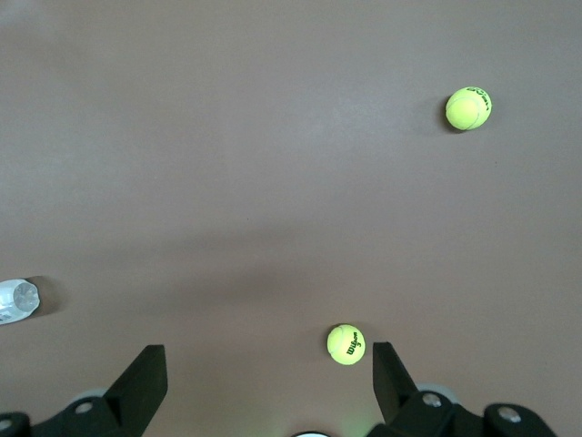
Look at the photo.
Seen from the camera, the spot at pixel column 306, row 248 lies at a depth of 64.5 cm.
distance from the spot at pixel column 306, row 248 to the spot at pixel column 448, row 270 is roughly 26.5 cm
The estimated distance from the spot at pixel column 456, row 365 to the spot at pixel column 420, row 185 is 35.7 cm.
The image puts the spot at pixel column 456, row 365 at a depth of 67.3 cm.
